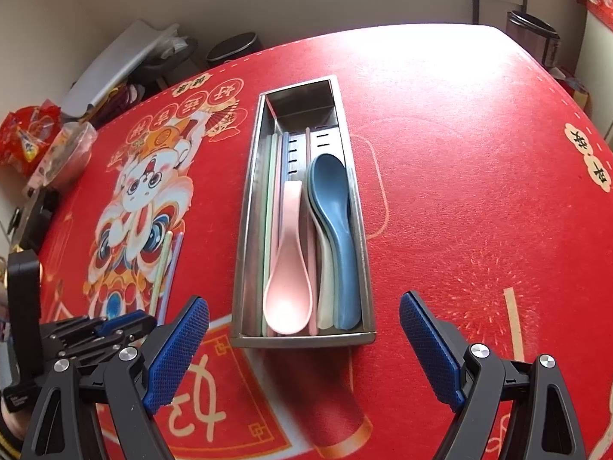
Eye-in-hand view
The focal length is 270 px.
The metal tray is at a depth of 12.4 inches.
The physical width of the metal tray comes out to 3.7 inches.
